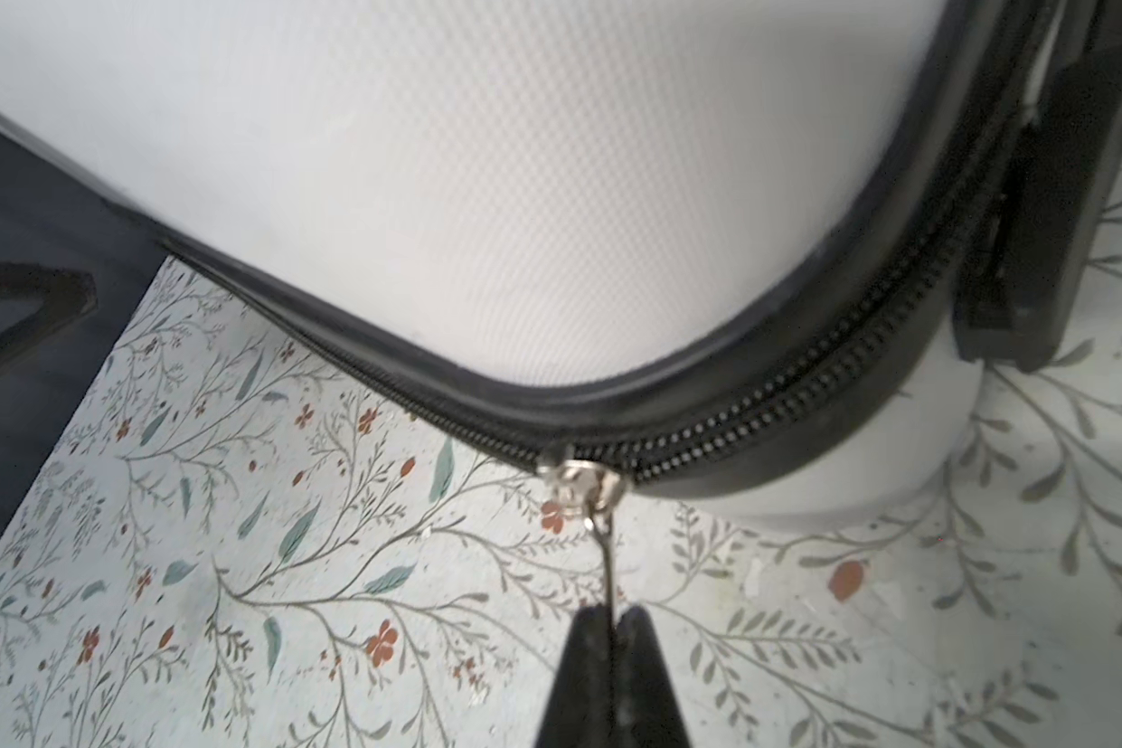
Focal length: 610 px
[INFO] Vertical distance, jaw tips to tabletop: 91 mm
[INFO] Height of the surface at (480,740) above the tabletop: 0 mm
